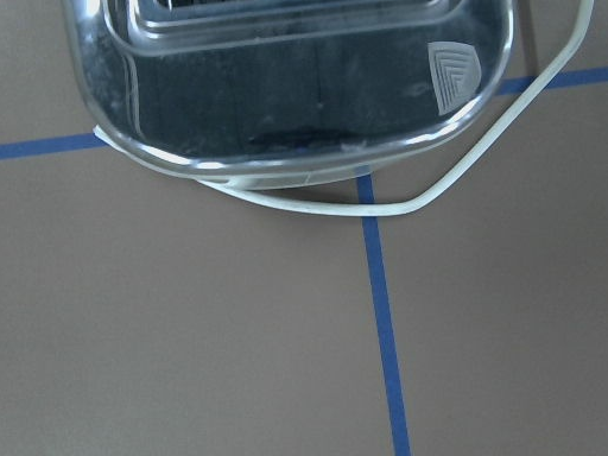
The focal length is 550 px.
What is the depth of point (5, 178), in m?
0.365
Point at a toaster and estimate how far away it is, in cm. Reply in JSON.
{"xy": [271, 37], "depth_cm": 18.1}
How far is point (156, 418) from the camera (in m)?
0.356
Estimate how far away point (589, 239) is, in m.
0.363
